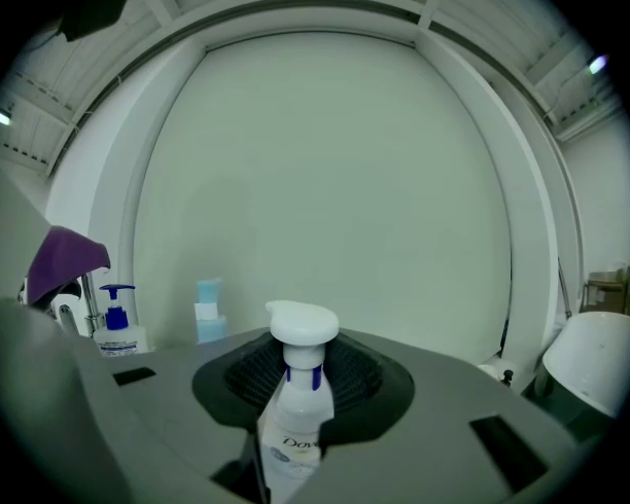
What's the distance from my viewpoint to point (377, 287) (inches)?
13.3 in

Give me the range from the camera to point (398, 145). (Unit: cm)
32.7 cm

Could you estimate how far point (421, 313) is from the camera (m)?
0.324 m

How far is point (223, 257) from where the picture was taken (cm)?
36.9 cm

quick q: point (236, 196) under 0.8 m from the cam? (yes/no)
yes

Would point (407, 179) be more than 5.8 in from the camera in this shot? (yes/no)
yes

